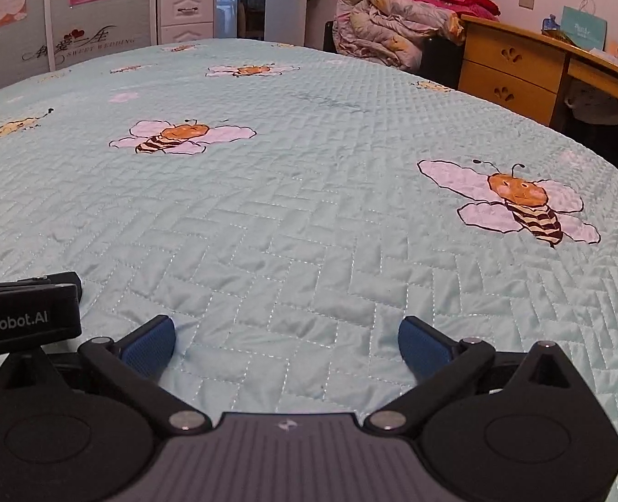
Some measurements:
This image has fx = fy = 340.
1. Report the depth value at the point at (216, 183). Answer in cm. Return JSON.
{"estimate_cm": 23.7}
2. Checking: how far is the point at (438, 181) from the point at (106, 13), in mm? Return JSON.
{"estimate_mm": 2237}
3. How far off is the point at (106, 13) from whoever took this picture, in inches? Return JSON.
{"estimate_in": 56.0}
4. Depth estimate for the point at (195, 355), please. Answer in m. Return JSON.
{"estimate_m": 0.127}
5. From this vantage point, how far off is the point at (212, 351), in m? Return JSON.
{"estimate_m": 0.130}
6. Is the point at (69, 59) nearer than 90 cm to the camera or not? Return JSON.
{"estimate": false}
